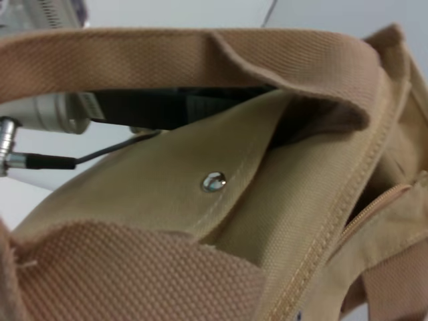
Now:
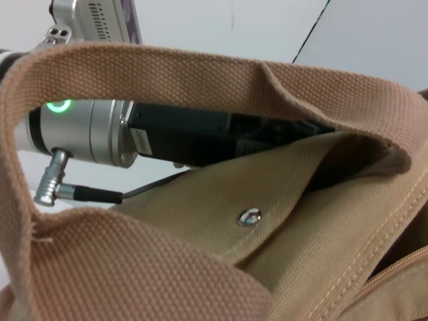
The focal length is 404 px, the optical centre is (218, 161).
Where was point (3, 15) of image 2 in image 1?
out of view
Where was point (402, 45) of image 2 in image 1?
[366, 10]
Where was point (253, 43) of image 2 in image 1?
[220, 15]
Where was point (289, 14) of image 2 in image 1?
out of view
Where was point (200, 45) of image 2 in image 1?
[165, 19]
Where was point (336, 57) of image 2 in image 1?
[303, 26]
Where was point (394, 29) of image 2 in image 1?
out of view
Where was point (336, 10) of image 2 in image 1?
out of view
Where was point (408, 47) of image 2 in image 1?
[372, 12]
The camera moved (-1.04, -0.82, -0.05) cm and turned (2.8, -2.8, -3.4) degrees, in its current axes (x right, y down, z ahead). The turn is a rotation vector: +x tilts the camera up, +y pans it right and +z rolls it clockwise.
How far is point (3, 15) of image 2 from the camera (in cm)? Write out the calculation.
Same point in image 1: out of view, so can't triangulate
Depth ≈ 52.9 cm
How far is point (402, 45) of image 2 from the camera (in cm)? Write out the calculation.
Same point in image 1: (366, 10)
Lens distortion: small
With the camera's turn undone = (366, 10) rotated by (-2.8, 2.8, 3.4) degrees = (394, 39)
Disparity in x = 394 − 402 = -8 px, too small to triangulate
Depth ≈ 62.5 cm
